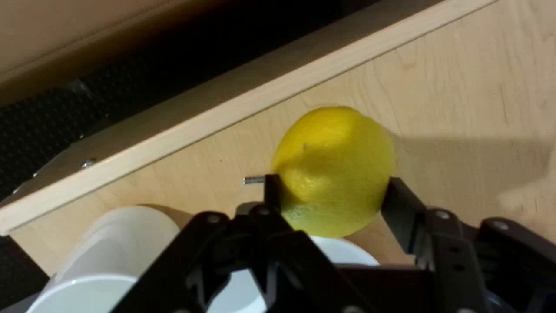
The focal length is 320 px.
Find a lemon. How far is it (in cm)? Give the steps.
Location: (332, 160)
Edge pixels: (274, 152), (385, 190)
Size in pixels = √((385 − 274)² + (190 − 152)²) = 117 px
Physical size ≈ 6.0 cm
Distance = focal length × physical size ÷ size in pixels = 320 × 6.0 ÷ 117 = 16.4 cm
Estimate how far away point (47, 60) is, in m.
0.251
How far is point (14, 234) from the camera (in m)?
0.256
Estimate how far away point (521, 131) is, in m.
0.325
